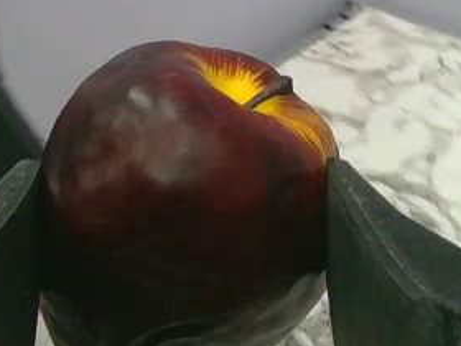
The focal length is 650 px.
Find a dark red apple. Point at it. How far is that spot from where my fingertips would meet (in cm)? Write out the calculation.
Where the fingertips would meet: at (191, 178), depth ~ 14.9 cm
Dark red apple: at (186, 158), depth ~ 11.6 cm
Ahead = object depth - fingertip depth = 11.6 - 14.9 = -3.3 cm
Right of the fingertips ~ 0.0 cm
Down from the fingertips ~ -0.8 cm
Distance = sqrt(ahead**2 + right**2 + down**2) = sqrt((-3.3)**2 + 0.0**2 + (-0.8)**2) = 3.4 cm
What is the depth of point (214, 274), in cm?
12.0
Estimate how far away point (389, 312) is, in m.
0.093
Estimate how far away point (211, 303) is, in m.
0.122
